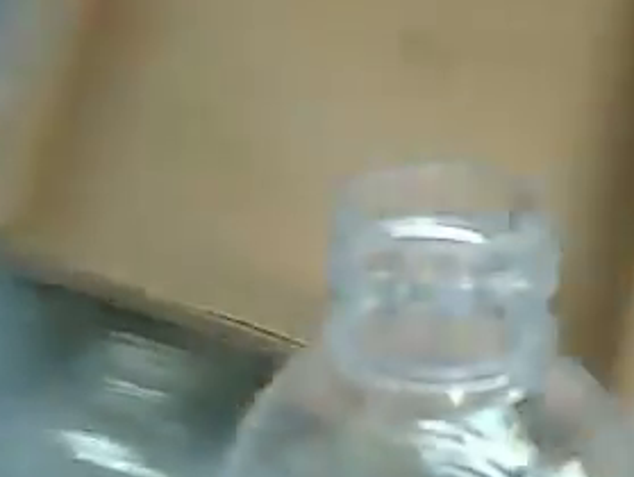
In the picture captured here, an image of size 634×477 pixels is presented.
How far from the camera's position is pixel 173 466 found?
10.13 inches

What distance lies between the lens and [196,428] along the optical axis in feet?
0.85

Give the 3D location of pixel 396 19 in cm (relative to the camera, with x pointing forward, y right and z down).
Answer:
(29.1, 2.2, -6.0)

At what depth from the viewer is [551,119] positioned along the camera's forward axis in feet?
0.93

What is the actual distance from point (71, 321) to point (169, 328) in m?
0.02

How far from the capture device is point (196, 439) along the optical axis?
0.850 ft

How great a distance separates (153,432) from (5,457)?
0.04 m

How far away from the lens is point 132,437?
0.26 meters

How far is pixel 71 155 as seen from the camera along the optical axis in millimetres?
258

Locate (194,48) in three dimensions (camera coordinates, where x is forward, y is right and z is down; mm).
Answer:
(288, -32, -50)

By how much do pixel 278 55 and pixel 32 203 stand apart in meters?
0.08

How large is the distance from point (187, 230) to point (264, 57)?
2.05 inches

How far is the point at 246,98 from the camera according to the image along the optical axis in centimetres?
28.4

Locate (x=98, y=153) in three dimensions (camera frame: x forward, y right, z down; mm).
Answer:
(269, -53, -20)

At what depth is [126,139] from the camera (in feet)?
0.91

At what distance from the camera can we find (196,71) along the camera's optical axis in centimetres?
28.6

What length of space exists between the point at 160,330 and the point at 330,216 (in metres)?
0.05
